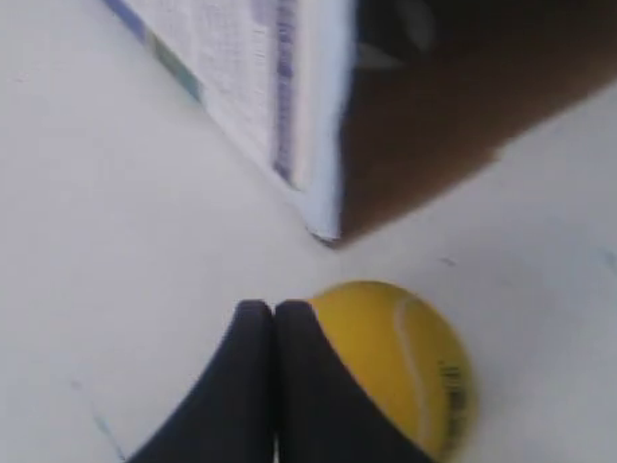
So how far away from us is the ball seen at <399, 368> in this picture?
It's roughly 18.7 cm from the lens.
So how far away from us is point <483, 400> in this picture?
It's roughly 23.8 cm from the lens.
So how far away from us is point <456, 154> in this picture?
It's roughly 30.3 cm from the lens.
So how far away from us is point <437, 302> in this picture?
It's roughly 25.9 cm from the lens.
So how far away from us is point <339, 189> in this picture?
It's roughly 23.5 cm from the lens.
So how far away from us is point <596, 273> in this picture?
It's roughly 27.7 cm from the lens.
